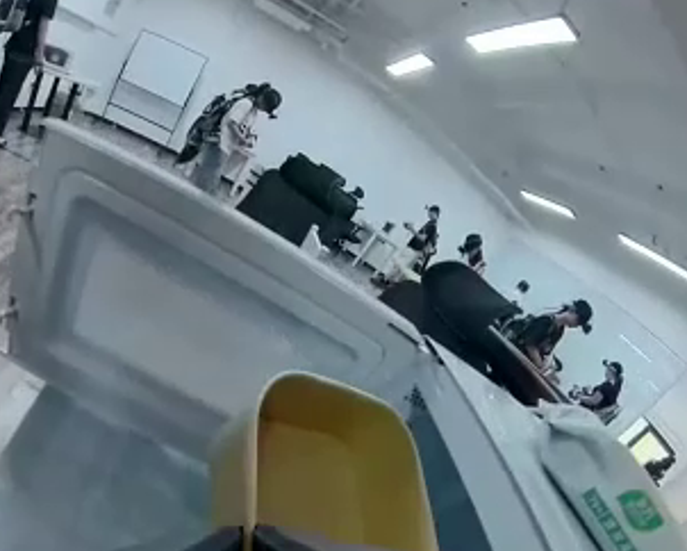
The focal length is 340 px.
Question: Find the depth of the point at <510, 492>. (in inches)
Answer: 6.9in

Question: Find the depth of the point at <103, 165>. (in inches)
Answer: 8.4in

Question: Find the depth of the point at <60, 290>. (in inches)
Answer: 9.4in

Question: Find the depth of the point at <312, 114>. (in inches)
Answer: 217.0in

